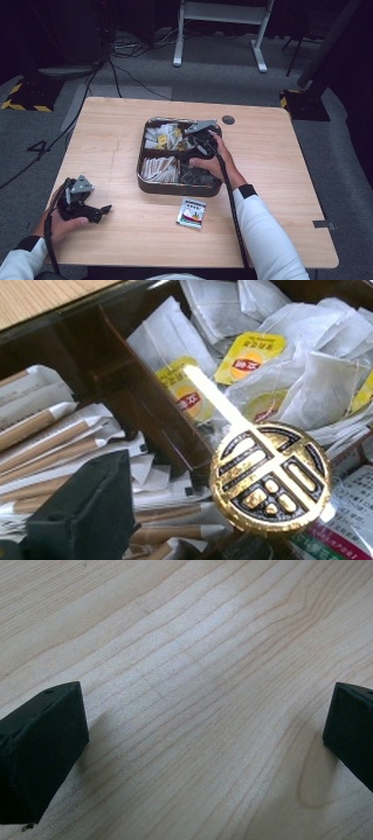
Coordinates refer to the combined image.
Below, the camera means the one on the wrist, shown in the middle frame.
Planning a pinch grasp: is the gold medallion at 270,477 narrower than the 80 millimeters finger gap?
Yes
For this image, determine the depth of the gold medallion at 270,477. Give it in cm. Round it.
9
